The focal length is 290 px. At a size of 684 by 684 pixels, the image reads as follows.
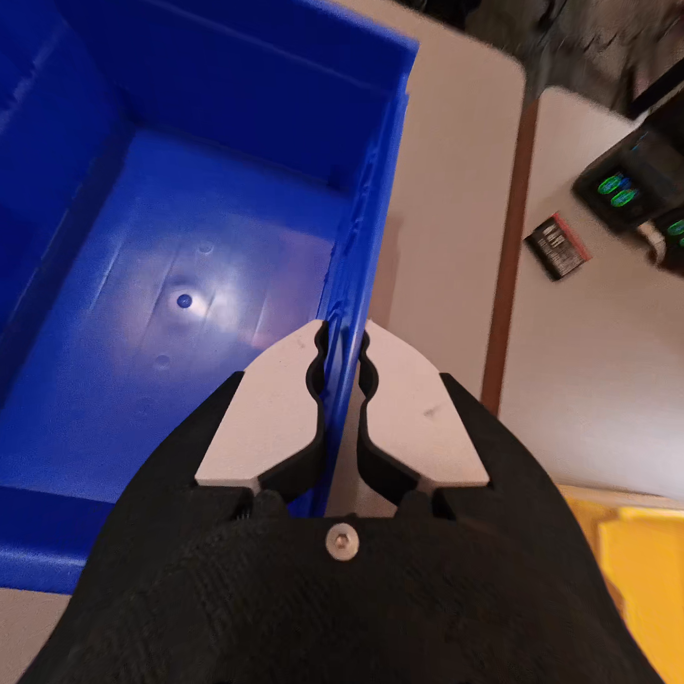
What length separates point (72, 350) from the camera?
183mm

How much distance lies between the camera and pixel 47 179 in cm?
17.8

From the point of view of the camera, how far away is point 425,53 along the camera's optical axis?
0.292 meters

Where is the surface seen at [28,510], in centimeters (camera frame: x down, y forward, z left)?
(9.0, 15.3, 16.7)

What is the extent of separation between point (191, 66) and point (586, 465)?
415 millimetres

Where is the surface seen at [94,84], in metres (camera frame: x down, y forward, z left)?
(-0.170, 0.189, 0.163)

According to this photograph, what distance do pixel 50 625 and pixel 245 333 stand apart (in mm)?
191

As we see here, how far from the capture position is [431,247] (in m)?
0.252

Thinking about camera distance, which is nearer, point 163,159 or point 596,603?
point 596,603

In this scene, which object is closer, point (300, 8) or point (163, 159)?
point (300, 8)

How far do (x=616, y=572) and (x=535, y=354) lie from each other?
17.0cm

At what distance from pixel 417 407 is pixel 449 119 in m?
0.322

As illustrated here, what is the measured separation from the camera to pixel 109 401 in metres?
0.182

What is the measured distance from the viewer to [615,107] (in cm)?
147.4

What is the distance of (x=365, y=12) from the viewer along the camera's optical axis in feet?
0.942

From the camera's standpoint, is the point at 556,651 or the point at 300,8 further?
the point at 300,8

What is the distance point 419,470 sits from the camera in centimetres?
6.5

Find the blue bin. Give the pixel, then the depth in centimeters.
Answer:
[221, 92], 18.8 centimeters
